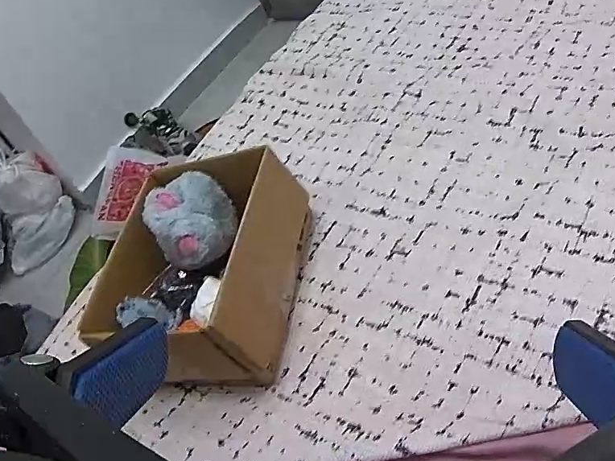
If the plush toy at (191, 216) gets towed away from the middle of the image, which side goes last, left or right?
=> Right
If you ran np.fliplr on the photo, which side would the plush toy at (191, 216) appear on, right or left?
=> Right
